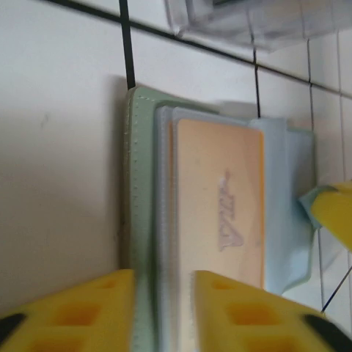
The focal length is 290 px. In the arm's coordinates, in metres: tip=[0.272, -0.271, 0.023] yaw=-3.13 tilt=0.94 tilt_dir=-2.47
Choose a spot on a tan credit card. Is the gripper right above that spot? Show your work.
Tan credit card: at (220, 213)
Where the gripper would land: (155, 280)
Offset right in the picture ≈ 0.029 m
Offset up in the picture ≈ 0.022 m
Picture right, in the arm's axes = (cos(yaw), sin(yaw)) = (cos(-3.13), sin(-3.13)) = (-1.000, -0.012)
Picture up, in the arm's axes = (-sin(yaw), cos(yaw)) = (0.012, -1.000)
Move = offset right × picture right + offset up × picture up = 0.029 × (-1.000, -0.012) + 0.022 × (0.012, -1.000) = (-0.029, -0.022) m
New position = tip + move = (0.272, -0.271) + (-0.029, -0.022) = (0.243, -0.293) m
Distance to move = √((-0.029)² + (-0.022)²) = 0.036 m
Lined up (within 0.02 m)? 0.036 ≥ 0.02, so no
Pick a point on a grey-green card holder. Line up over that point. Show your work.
Grey-green card holder: at (139, 183)
Where the gripper would land: (155, 280)
Offset right in the picture ≈ -0.004 m
Offset up in the picture ≈ 0.032 m
Picture right, in the arm's axes = (cos(yaw), sin(yaw)) = (cos(-3.13), sin(-3.13)) = (-1.000, -0.012)
Picture up, in the arm's axes = (-sin(yaw), cos(yaw)) = (0.012, -1.000)
Move = offset right × picture right + offset up × picture up = -0.004 × (-1.000, -0.012) + 0.032 × (0.012, -1.000) = (0.004, -0.032) m
New position = tip + move = (0.272, -0.271) + (0.004, -0.032) = (0.276, -0.303) m
Distance to move = √(0.004² + (-0.032)²) = 0.032 m
Lined up before moving (within 0.02 m)? 0.032 ≥ 0.02, so no
